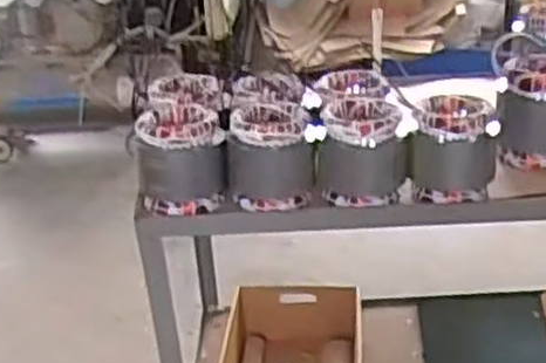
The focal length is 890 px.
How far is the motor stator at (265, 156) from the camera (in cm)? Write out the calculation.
Opposite edges: (269, 102), (269, 211)
Real size ≈ 19.2 cm
Size in pixels = 211 - 102 = 109 px
Distance = focal length · real size / size in pixels = 890 · 19.2 / 109 = 156.8 cm
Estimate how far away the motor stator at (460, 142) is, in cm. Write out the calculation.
Opposite edges: (455, 94), (455, 203)
Real size ≈ 19.1 cm
Size in pixels = 203 - 94 = 109 px
Distance = focal length · real size / size in pixels = 890 · 19.1 / 109 = 156.0 cm
